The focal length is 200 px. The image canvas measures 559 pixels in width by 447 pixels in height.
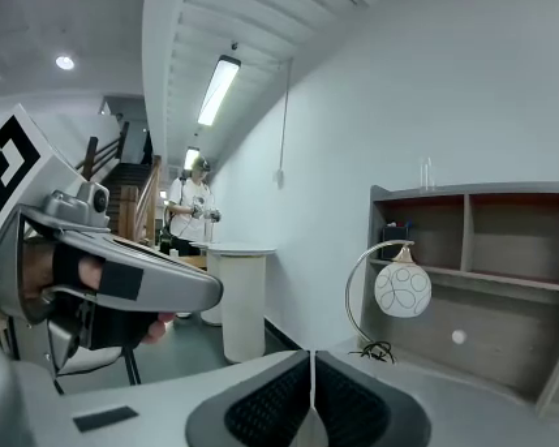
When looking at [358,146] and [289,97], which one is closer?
[358,146]

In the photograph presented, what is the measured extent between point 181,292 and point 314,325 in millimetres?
1141

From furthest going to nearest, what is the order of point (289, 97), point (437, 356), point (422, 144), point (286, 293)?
point (289, 97) > point (286, 293) > point (422, 144) > point (437, 356)

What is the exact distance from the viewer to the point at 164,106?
236.1 centimetres

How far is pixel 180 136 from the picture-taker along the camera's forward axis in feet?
10.919

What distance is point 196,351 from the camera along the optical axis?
1.221m

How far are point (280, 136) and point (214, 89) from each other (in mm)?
847

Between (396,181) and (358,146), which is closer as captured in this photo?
(396,181)

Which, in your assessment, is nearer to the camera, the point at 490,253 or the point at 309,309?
the point at 490,253

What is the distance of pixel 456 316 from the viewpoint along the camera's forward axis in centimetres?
42.4

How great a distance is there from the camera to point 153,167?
11.767 ft

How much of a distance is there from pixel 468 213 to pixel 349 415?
545 millimetres

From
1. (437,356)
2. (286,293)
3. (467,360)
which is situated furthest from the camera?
(286,293)

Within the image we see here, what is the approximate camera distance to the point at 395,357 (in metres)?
0.511

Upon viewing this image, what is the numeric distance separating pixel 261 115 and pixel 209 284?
245.0 cm

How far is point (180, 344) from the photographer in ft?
4.221

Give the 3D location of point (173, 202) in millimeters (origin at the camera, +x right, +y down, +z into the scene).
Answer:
(-1043, -223, 1906)

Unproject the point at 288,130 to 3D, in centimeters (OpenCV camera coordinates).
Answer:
(6.0, -75.7, 157.8)

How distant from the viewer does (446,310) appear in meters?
0.457

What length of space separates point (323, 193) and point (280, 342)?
113.7 centimetres

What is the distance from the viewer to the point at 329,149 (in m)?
1.118

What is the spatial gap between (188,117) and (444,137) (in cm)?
327.0

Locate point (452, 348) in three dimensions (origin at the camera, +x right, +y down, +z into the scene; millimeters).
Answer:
(552, 392, 406)
